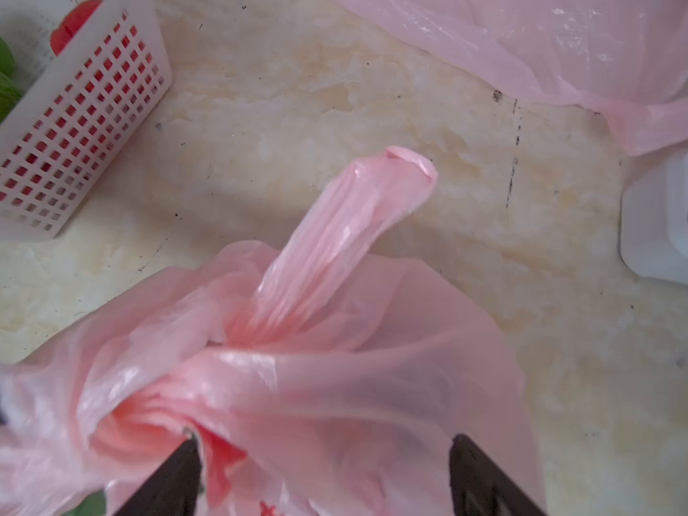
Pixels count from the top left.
[request] Which vertical edge of the picture, right or left, is nearest to the bag at <608, 52>?
[reply] right
[request] Should someone behind the camera, looking the same way, grab the bag at <608, 52> with their right or left hand to avoid reaching across their body?
[reply] right
